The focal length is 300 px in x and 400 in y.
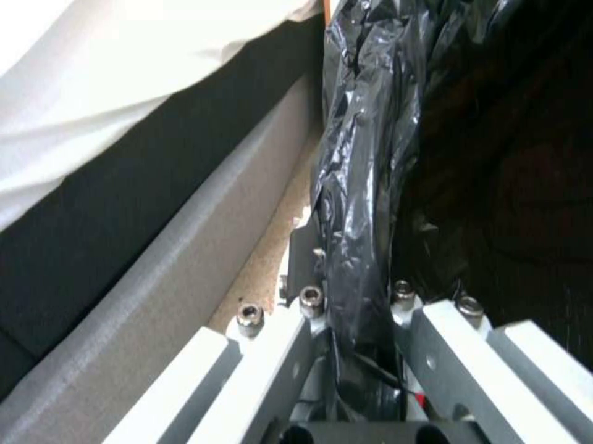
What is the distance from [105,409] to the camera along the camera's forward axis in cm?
40.3

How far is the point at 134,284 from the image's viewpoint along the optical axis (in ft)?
1.349

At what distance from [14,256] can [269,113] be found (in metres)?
0.445

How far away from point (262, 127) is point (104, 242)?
334mm

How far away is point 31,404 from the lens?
332 millimetres

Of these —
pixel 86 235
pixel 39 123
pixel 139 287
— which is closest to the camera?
pixel 39 123

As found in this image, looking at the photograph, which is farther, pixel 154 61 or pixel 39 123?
pixel 154 61

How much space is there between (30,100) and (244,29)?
0.302 meters

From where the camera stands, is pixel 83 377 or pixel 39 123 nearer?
pixel 39 123

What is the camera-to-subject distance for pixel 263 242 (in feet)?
2.208

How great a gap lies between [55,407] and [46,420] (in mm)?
13

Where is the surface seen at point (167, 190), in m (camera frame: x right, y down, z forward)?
(-0.188, -0.036, 0.440)

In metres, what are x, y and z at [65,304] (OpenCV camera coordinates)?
(-0.274, 0.073, 0.353)

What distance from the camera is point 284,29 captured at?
0.585 metres

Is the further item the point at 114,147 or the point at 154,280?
the point at 154,280

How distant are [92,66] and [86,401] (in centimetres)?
30.4

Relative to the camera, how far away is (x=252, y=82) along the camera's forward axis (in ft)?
1.787

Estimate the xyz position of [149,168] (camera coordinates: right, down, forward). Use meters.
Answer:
(-0.197, -0.056, 0.403)

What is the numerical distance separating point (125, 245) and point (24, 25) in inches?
8.59

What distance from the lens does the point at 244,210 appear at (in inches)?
23.40

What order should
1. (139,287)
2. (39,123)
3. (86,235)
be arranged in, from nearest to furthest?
1. (39,123)
2. (86,235)
3. (139,287)

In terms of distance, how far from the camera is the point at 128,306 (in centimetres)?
39.8

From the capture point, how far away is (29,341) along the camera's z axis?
1.086 feet
